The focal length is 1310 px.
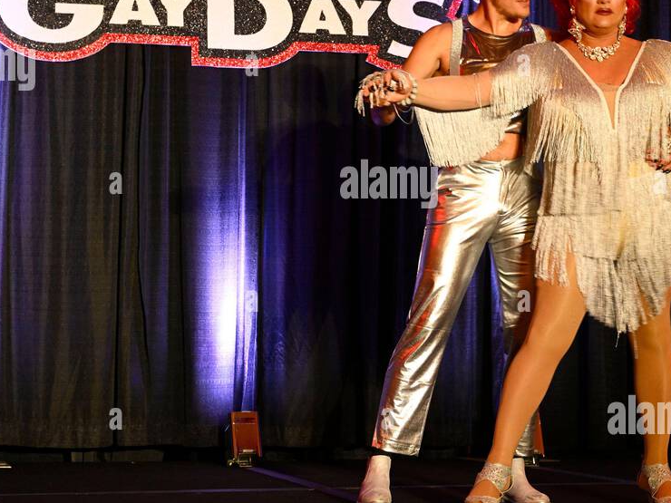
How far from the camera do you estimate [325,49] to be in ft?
17.4

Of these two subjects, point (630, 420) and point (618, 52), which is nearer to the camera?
point (618, 52)

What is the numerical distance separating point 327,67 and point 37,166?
1.22 metres

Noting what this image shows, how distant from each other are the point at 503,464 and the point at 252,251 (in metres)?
2.04

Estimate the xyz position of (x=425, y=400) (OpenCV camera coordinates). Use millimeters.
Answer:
(257, 423, 3718)

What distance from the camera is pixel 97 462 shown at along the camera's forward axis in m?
5.08

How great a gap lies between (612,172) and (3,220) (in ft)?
8.42

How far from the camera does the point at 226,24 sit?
521 cm

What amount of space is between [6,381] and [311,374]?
3.83 feet

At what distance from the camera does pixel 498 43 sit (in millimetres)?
3768

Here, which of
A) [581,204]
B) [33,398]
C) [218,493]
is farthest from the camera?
[33,398]

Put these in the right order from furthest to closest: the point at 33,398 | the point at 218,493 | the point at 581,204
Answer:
the point at 33,398 > the point at 218,493 > the point at 581,204

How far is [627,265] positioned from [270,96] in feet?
7.13

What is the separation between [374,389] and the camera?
526cm

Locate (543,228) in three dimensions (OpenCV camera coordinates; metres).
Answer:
(0.56, -0.06, 3.47)

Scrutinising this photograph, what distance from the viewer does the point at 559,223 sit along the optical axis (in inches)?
136

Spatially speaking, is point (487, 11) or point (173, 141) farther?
point (173, 141)

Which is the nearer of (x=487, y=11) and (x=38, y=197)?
(x=487, y=11)

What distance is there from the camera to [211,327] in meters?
5.16

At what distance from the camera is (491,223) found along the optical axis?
3.71 m

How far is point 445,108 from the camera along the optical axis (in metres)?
3.42

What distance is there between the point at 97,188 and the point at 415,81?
2.12 meters

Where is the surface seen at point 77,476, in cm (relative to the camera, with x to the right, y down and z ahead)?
(-89, 78, 457)
